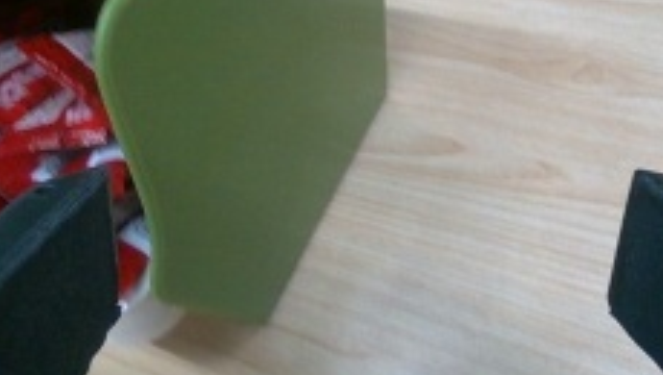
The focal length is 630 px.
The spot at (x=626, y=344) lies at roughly 0.192 m from the camera.
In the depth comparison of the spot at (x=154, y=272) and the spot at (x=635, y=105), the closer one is the spot at (x=154, y=272).
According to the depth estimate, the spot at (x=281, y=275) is 0.205 m from the camera.
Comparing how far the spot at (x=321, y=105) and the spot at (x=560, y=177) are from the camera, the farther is the spot at (x=560, y=177).
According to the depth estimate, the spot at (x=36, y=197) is 0.080 m from the camera.
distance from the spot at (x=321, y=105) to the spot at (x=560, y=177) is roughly 0.097 m
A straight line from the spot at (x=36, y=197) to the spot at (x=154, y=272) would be 0.057 m long.
